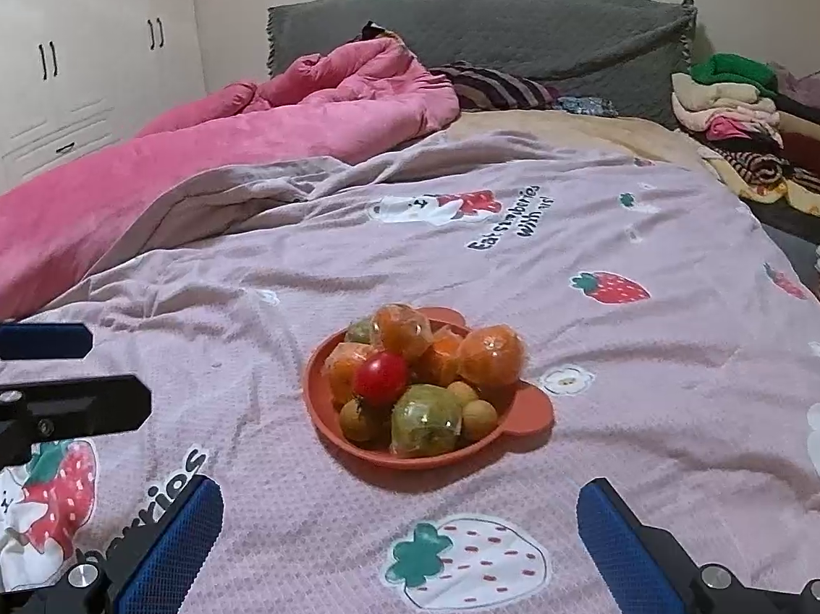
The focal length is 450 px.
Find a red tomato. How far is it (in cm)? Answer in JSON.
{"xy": [381, 376], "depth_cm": 25.2}
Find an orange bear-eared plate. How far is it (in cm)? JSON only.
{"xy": [520, 423], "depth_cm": 24.0}
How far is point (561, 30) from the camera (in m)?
1.459
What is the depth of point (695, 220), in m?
0.521
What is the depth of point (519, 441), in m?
0.245
